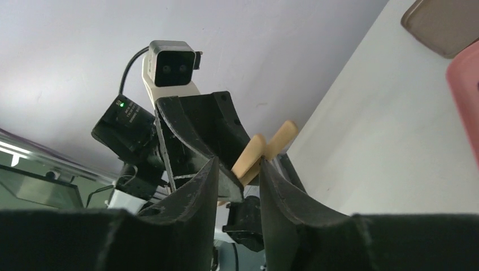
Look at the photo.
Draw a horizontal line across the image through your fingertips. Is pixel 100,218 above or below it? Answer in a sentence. In the image, pixel 100,218 is below the fingertips.
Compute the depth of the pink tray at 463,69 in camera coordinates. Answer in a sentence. Relative to the camera, the pink tray at 463,69 sits at a depth of 32.9 centimetres.
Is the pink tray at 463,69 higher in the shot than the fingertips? Yes.
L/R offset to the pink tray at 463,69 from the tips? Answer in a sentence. The sideways correction needed to align the end effector with the pink tray at 463,69 is 30.5 centimetres to the right.
